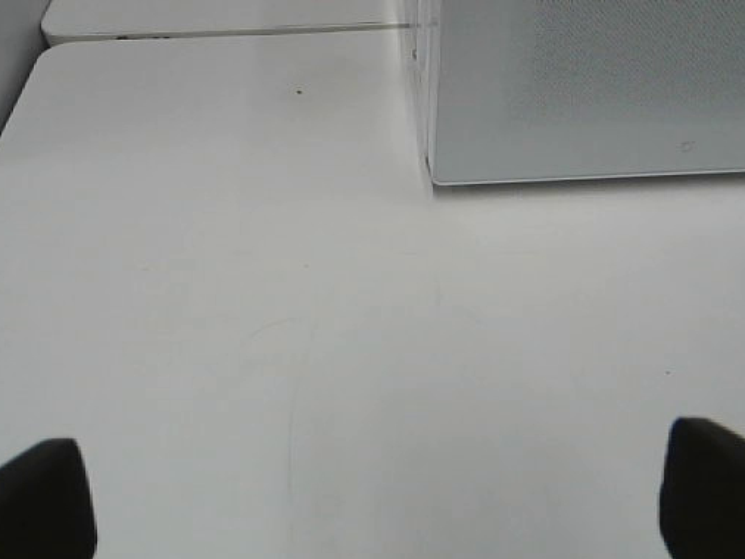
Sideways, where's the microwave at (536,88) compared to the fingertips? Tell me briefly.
About 10.7 centimetres right, I think.

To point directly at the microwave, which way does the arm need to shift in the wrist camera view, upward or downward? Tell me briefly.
Up in the wrist-cam view.

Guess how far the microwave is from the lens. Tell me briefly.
Somewhere near 46.9 centimetres.

